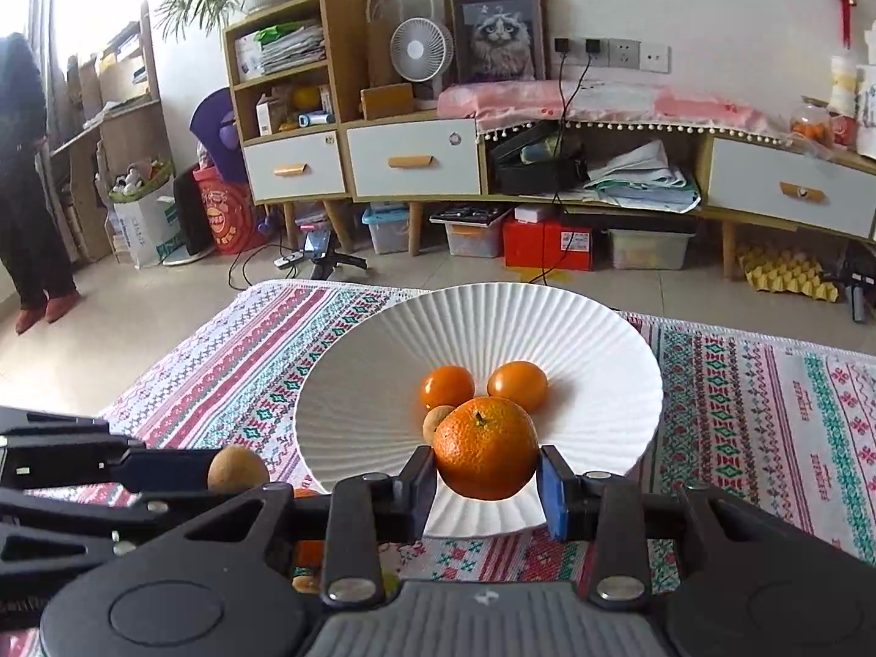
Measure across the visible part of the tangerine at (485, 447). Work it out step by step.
Real size ≈ 3.2 cm
Opposite edges: (476, 398), (495, 499)
Size in the image = √((495 - 476)² + (499 - 398)²) = 103 px
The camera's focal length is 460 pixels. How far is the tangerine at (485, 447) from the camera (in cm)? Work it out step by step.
Distance from the camera = focal length × real size / size in the image = 460 × 3.2 / 103 = 14.3 cm
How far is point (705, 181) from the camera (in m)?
0.911
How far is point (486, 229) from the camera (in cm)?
116.2
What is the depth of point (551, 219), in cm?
109.3
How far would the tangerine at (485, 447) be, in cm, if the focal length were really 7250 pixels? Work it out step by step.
Distance from the camera = focal length × real size / size in the image = 7250 × 3.2 / 103 = 225.2 cm
